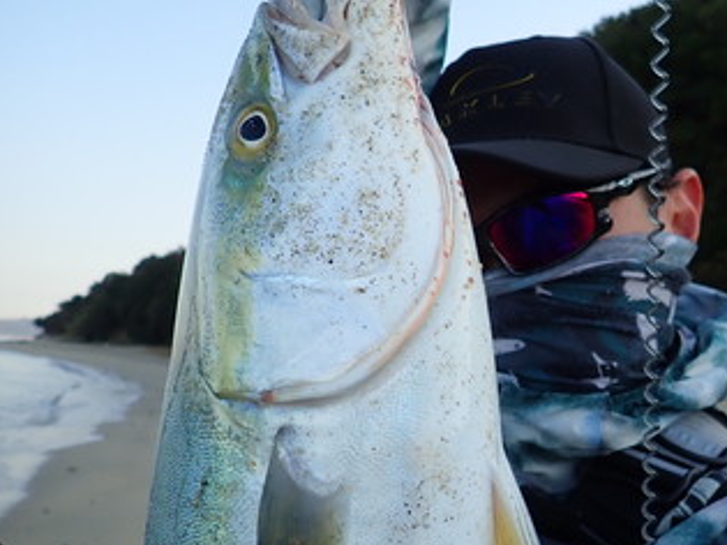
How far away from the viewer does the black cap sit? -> Close to 64.6 centimeters.
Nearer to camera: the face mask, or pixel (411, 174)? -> Pixel (411, 174) is nearer.
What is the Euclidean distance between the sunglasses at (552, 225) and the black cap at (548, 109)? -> Somewhere around 9.7 centimeters.
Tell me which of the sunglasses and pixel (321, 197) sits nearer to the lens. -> Pixel (321, 197) is closer.
